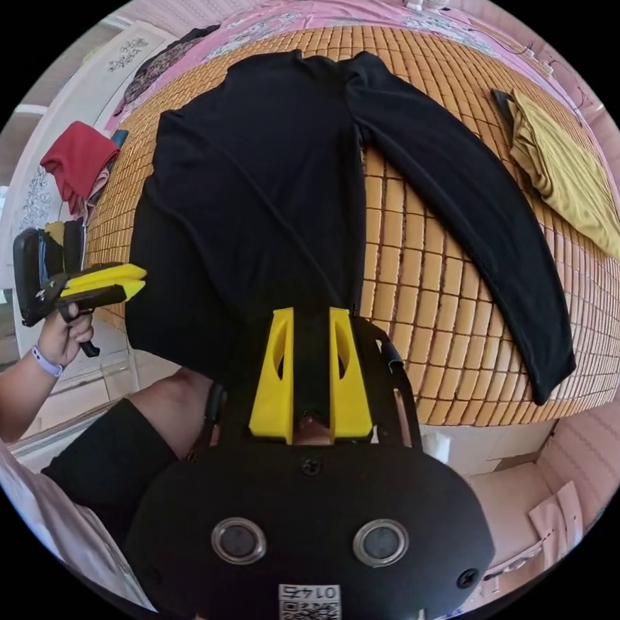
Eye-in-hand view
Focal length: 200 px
Depth of the point at x=349, y=178 from the viewer?
18.4 centimetres.
Depth of the point at x=414, y=154 from the viewer?
16.3 centimetres.
Depth of the point at x=239, y=222 from the viewer?
22.3 centimetres.
Depth of the point at x=280, y=390 from the viewer?
7.0 centimetres.
Depth of the point at x=198, y=323 from the viewer?
25.0 centimetres.
Depth of the point at x=300, y=232 from the viewer?
20.6 centimetres.
I'd like the distance from the camera to the point at x=395, y=169.
17.6 centimetres.
